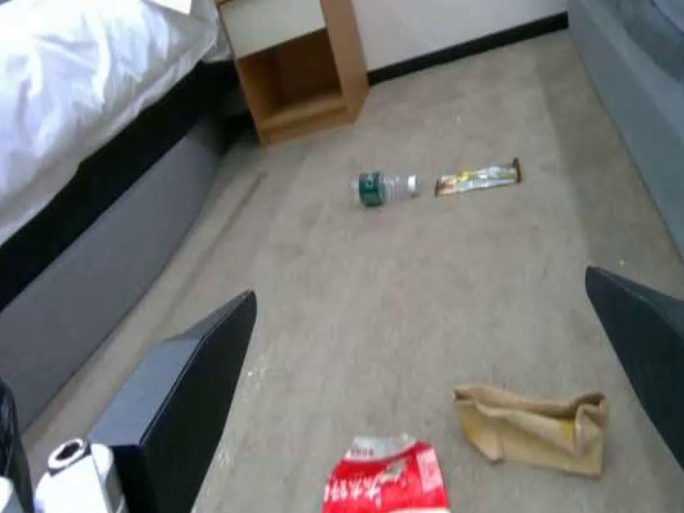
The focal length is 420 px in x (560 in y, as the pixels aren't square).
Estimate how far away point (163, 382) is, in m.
0.084
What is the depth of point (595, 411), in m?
0.459
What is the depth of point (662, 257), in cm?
67.7
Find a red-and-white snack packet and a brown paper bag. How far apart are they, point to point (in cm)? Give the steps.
Red-and-white snack packet: pixel (385, 489), depth: about 52.4 cm
Brown paper bag: pixel (550, 435), depth: about 48.5 cm
Gap in the image plane: about 20.5 cm
Depth gap = 52.4 - 48.5 = 3.9 cm
Total distance = sqrt(gap in the image plane^2 + depth gap^2) = sqrt(20.5^2 + 3.9^2) = 20.9 cm
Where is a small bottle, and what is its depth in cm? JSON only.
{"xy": [377, 188], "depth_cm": 104.5}
